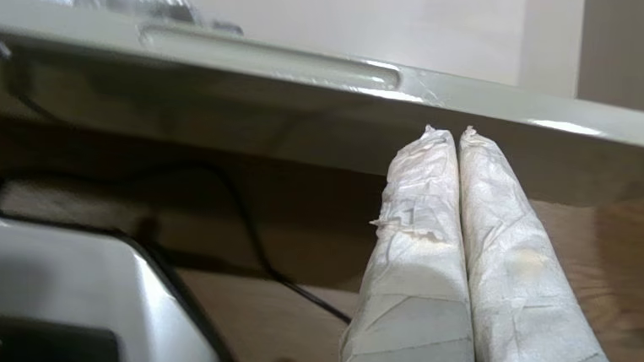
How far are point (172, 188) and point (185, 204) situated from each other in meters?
0.030

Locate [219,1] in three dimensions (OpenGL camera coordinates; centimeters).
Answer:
(-8.2, 14.9, -46.7)

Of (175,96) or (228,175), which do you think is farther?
(228,175)

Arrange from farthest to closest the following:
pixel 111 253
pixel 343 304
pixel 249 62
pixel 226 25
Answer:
pixel 343 304, pixel 111 253, pixel 226 25, pixel 249 62

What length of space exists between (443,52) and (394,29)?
0.046 m

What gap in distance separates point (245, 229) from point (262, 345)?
17.2 centimetres

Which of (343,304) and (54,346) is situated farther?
(343,304)

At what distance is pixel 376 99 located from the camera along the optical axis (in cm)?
25.1

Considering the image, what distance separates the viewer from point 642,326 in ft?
2.711

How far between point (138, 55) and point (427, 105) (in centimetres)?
13.0

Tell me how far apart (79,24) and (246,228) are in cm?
60.3

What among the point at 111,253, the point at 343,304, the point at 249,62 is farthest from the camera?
the point at 343,304

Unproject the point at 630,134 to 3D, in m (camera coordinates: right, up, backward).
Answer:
(0.150, 0.023, -0.244)

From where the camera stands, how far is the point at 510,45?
1.499 ft

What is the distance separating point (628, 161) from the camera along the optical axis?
0.910ft

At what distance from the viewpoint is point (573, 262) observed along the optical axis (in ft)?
2.762

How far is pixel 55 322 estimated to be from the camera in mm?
578

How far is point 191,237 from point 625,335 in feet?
2.330

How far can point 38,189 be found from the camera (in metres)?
0.848

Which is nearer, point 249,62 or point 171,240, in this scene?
point 249,62

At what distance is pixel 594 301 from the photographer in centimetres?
83.3

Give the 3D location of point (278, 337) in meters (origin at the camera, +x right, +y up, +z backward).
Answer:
(-0.060, -0.232, -0.819)

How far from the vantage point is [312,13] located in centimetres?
46.4
